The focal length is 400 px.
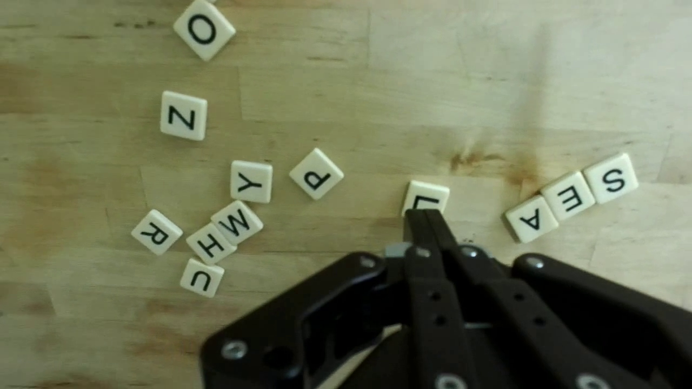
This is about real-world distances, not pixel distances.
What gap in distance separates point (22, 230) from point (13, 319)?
62 mm

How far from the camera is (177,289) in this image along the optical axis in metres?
0.215

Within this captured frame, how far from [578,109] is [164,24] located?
179mm

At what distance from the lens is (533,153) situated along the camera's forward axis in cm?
18.0

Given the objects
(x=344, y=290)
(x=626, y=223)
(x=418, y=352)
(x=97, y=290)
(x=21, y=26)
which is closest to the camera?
(x=418, y=352)

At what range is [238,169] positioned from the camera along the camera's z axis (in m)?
0.184

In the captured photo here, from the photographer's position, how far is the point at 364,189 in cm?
18.9

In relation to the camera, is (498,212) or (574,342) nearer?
(574,342)

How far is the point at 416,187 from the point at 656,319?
107 mm

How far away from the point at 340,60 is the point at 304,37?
18 mm

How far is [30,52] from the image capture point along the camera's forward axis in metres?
0.171

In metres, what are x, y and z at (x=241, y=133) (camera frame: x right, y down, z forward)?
(-0.049, -0.029, 0.181)

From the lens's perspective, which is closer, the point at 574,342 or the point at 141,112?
the point at 574,342

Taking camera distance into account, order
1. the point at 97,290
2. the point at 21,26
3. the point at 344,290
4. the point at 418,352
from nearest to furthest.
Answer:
the point at 418,352
the point at 344,290
the point at 21,26
the point at 97,290

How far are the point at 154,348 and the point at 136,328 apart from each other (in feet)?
0.052

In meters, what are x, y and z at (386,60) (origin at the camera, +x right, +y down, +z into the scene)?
(0.016, -0.057, 0.167)

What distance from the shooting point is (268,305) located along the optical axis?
10.0 cm

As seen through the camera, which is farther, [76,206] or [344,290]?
[76,206]

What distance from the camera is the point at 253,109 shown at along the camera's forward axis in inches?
6.97

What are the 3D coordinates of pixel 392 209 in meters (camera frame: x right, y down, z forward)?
(0.021, 0.007, 0.193)

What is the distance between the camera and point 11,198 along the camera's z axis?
19.8cm

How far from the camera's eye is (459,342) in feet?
0.261

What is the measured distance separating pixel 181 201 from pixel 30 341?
0.457ft
